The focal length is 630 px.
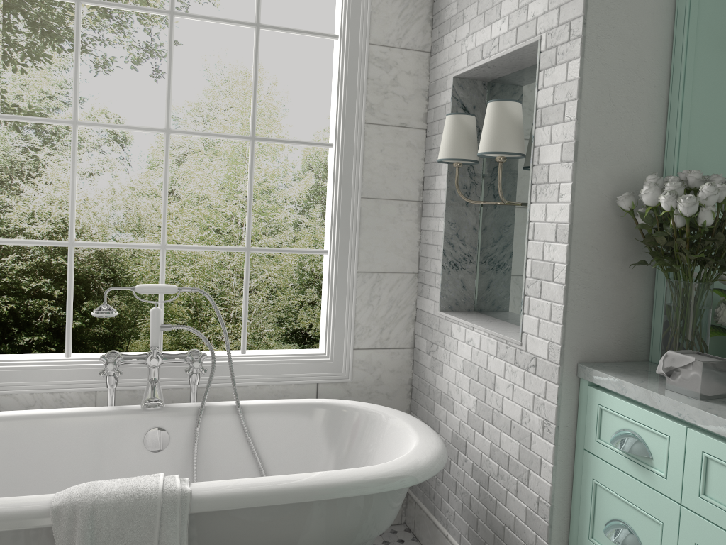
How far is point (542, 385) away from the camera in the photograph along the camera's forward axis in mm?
2158

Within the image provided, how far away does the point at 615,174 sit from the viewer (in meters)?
2.09

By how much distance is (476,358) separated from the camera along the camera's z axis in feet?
8.53

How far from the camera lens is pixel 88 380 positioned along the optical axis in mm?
2753

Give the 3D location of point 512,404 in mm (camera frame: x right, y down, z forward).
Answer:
(554, 587, 2333)

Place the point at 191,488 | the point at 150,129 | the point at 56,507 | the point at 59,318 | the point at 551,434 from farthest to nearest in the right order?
the point at 59,318, the point at 150,129, the point at 551,434, the point at 191,488, the point at 56,507

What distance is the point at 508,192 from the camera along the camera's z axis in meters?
2.75

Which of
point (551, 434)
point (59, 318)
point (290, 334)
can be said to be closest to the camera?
point (551, 434)

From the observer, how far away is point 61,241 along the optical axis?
2.71m

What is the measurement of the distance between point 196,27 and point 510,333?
6.54 metres

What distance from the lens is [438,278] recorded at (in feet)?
9.77

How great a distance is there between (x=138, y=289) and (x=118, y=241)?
5282 millimetres

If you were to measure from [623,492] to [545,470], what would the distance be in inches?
11.6

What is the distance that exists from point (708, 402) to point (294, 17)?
24.1 ft

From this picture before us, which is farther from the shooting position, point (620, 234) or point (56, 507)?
point (620, 234)

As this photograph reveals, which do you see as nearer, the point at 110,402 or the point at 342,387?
the point at 110,402

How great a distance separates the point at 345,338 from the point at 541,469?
1.22 meters

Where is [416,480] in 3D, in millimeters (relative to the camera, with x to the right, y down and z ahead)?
(179, 784, 2101)

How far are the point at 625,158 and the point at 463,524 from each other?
1.64m

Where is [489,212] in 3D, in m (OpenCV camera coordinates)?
(0.59, -0.15, 2.90)

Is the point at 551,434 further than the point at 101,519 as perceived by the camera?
Yes

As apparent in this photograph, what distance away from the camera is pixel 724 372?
1.74 metres

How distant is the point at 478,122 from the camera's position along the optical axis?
2950 millimetres
